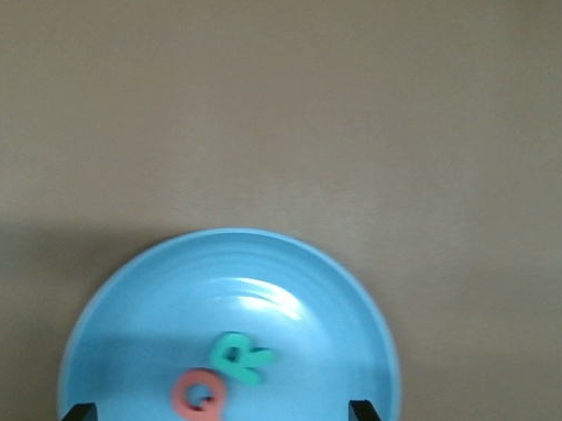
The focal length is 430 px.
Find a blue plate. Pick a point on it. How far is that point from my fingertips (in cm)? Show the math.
Where the fingertips would meet: pixel (224, 407), depth ≈ 16.4 cm
Blue plate: pixel (261, 286), depth ≈ 26.5 cm
Ahead = object depth - fingertip depth = 26.5 - 16.4 = 10.1 cm
Right of the fingertips ≈ 1.6 cm
Down from the fingertips ≈ -3.9 cm
Distance = sqrt(ahead^2 + right^2 + down^2) = sqrt(10.1^2 + 1.6^2 + (-3.9)^2) = 10.9 cm
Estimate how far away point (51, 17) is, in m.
0.261
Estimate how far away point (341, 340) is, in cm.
26.8
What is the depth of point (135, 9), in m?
0.267
